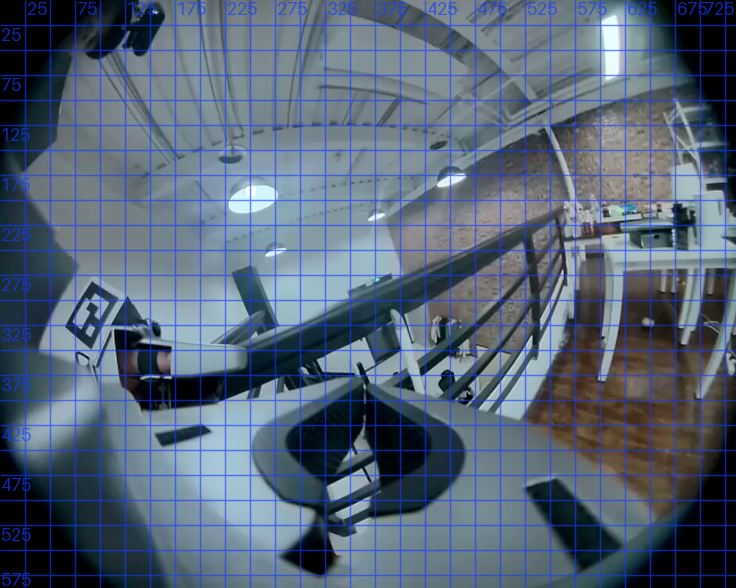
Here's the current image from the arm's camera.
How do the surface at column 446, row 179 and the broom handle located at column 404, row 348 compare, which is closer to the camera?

The broom handle located at column 404, row 348.

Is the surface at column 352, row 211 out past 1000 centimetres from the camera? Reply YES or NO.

NO.

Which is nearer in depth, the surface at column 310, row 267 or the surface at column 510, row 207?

The surface at column 510, row 207.

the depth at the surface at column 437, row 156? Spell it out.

Three hundred sixty-one centimetres.

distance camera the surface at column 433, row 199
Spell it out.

Four hundred forty-nine centimetres.

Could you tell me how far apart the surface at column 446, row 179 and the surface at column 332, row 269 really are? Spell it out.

Four hundred twenty-six centimetres.

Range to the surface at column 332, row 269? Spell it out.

Five hundred seventy-two centimetres.

